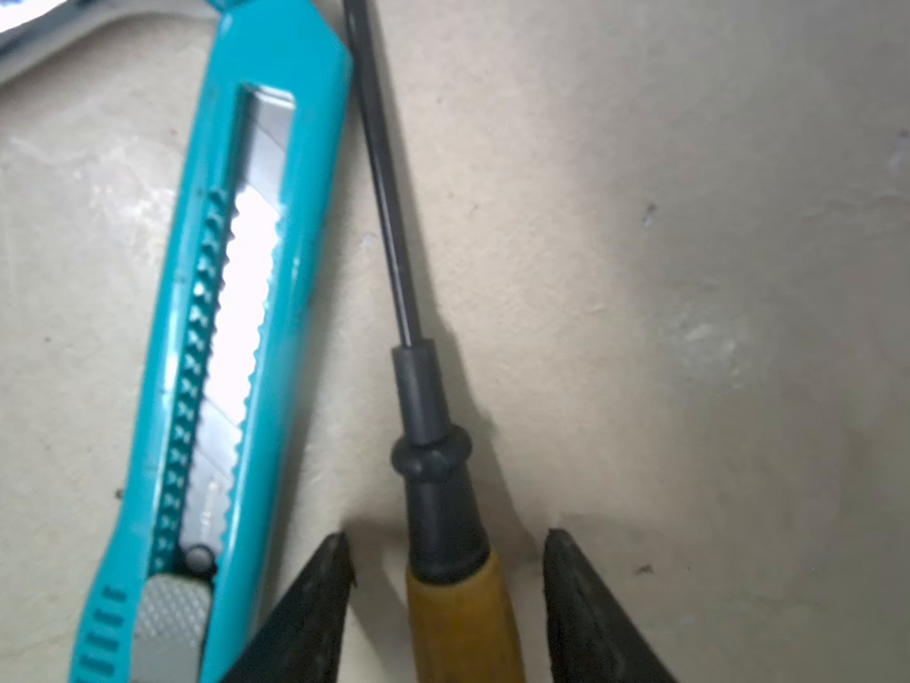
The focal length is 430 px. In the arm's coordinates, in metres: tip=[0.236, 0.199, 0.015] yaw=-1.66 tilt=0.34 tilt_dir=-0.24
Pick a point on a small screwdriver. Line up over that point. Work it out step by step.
Small screwdriver: pixel (461, 613)
Going straight down, the gripper lands at: (442, 563)
Error right in the image ~ 0.003 m
Error up in the image ~ 0.000 m
Image right, in the arm's axes = (cos(yaw), sin(yaw)) = (cos(-1.66), sin(-1.66)) = (-0.089, -0.996)
Image up, in the arm's axes = (-sin(yaw), cos(yaw)) = (0.996, -0.089)
Move = error right * image right + error up * image up = 0.003 * (-0.089, -0.996) + 0.000 * (0.996, -0.089) = (0.000, -0.003) m
New position = tip + move = (0.236, 0.199) + (0.000, -0.003) = (0.236, 0.196) m
Distance to move = sqrt(0.000**2 + (-0.003)**2) = 0.003 m
Lined up already (within 0.02 m)? 0.003 < 0.02, so yes
